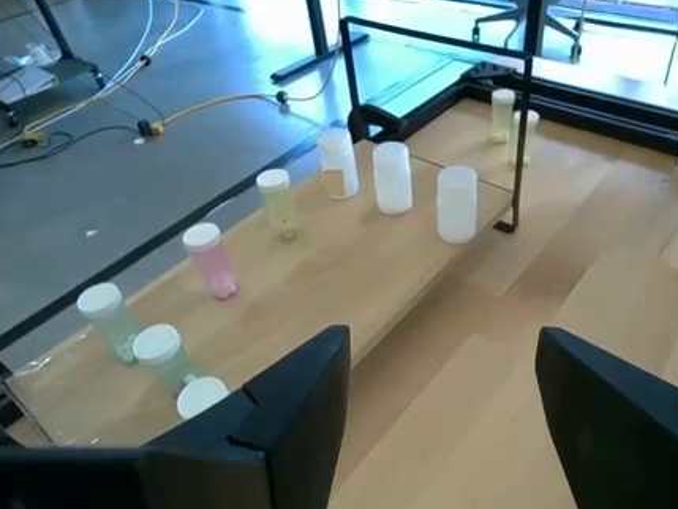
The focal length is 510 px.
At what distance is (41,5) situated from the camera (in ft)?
10.464

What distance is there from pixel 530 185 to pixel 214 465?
0.568m

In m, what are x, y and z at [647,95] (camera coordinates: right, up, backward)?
(0.405, 0.210, -0.632)

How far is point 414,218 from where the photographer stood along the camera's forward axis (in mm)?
469

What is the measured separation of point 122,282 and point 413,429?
1702 millimetres

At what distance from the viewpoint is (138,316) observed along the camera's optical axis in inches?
16.82

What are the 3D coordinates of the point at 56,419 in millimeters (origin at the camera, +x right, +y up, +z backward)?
(-190, -113, -365)

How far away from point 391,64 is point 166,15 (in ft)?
6.635

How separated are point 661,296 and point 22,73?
11.513ft

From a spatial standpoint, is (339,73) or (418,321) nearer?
(418,321)

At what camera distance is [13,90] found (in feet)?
9.679

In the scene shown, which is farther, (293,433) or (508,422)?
(508,422)

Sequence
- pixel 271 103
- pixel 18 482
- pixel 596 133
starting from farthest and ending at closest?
pixel 271 103
pixel 596 133
pixel 18 482

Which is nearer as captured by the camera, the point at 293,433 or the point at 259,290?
the point at 293,433

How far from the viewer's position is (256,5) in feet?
13.203

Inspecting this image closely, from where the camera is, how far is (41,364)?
404 mm

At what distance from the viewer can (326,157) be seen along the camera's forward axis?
48.4 cm

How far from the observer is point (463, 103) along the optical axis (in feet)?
2.366

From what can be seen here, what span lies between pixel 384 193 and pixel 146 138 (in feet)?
8.085

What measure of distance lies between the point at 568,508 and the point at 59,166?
274.7 cm

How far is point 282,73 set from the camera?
9.814 ft

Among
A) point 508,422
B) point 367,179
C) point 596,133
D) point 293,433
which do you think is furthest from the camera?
point 596,133

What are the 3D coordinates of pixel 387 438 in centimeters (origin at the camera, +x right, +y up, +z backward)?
(3.6, -13.3, -36.3)
